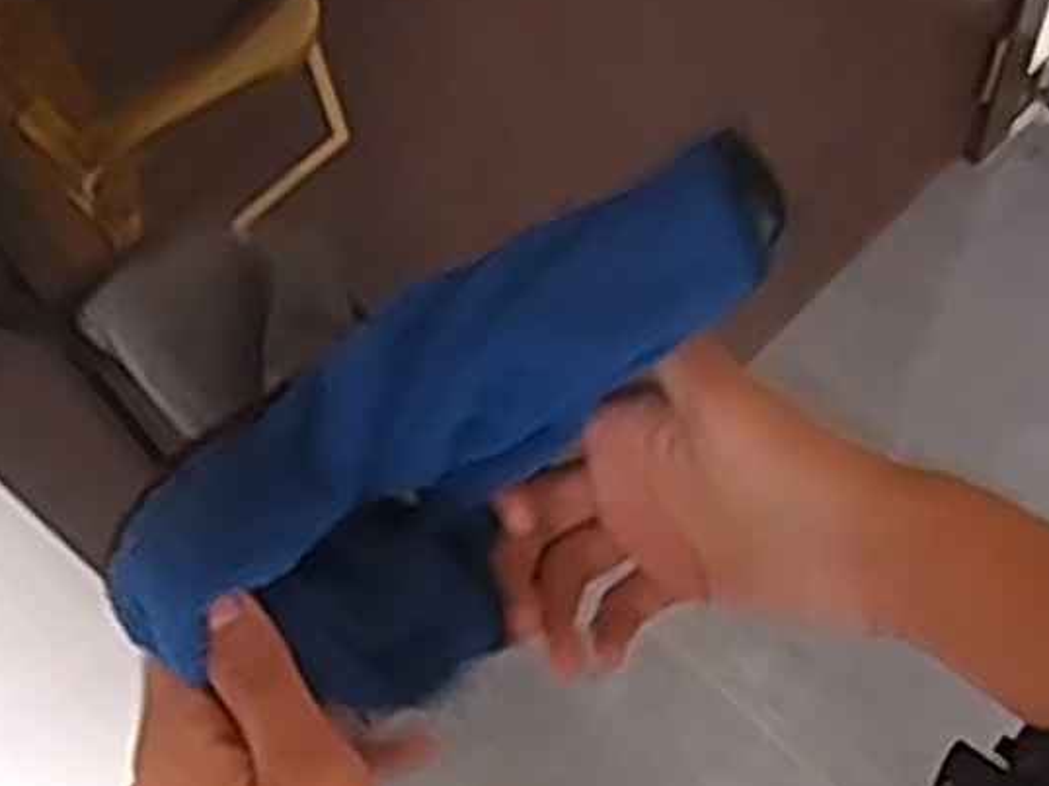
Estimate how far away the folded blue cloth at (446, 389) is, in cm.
42.0
